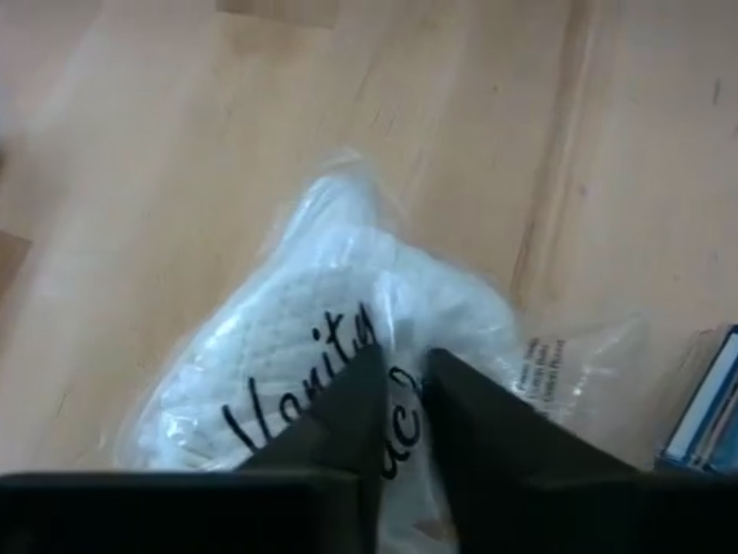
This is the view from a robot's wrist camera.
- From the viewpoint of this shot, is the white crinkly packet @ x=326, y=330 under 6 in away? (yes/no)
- yes
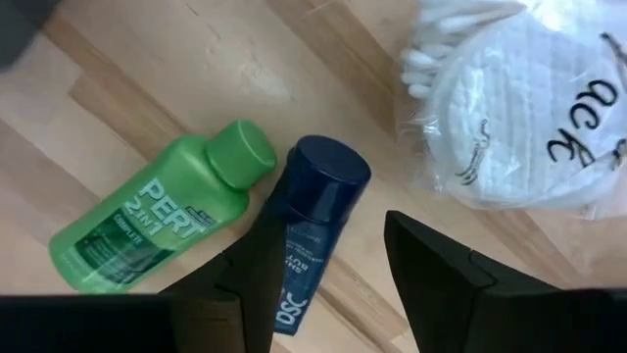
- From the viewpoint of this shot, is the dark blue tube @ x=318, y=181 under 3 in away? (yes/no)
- no
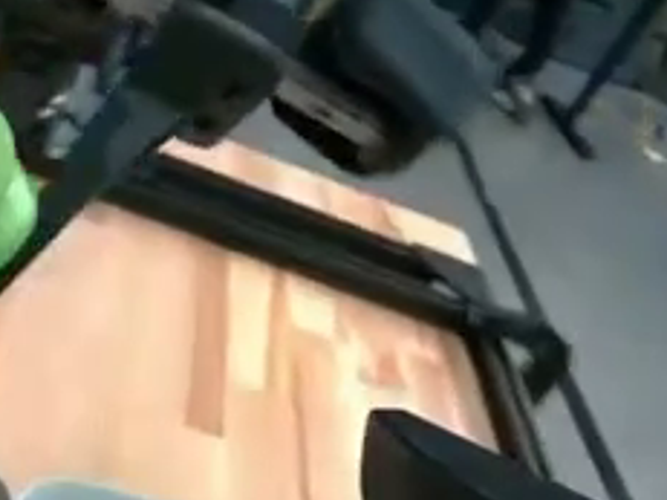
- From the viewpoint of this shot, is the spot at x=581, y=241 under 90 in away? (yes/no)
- no
